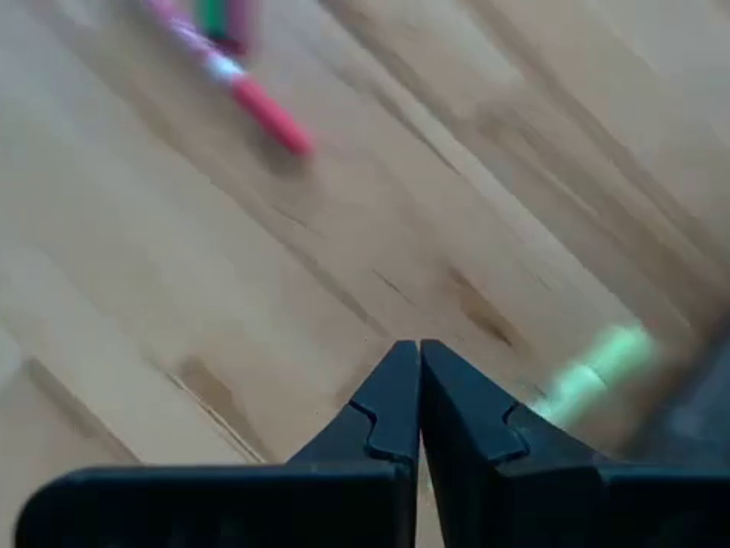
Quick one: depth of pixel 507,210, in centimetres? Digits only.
23.5

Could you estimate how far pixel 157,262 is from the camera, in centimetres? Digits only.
24.2

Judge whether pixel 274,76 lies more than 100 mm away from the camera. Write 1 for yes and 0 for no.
1

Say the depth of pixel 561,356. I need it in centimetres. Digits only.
23.5

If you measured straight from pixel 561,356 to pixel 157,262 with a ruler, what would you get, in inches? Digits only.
7.9

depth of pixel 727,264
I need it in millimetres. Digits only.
231

